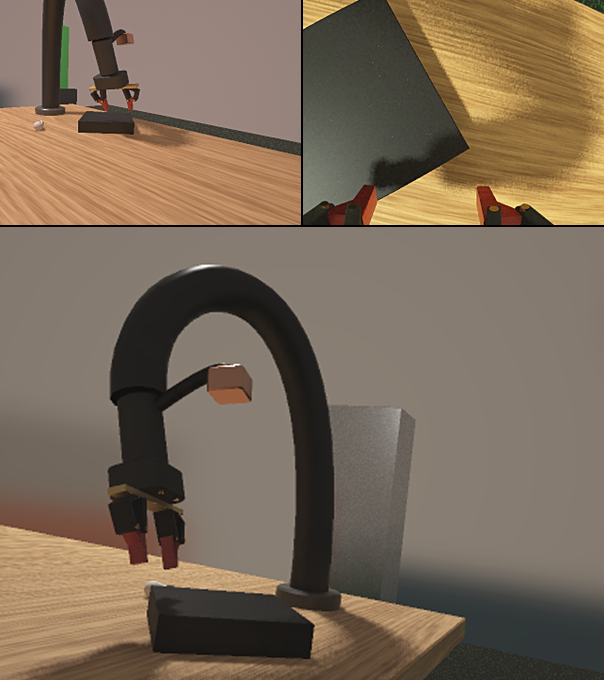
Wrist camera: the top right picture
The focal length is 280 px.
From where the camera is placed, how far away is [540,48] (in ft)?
0.78

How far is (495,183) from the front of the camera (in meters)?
0.22

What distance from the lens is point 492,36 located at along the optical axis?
0.750 ft

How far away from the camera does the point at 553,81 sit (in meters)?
0.24

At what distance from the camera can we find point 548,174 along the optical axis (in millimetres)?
232

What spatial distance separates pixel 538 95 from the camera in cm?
23.4

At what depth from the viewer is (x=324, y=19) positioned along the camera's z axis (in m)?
0.17

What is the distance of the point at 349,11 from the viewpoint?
17.9 cm
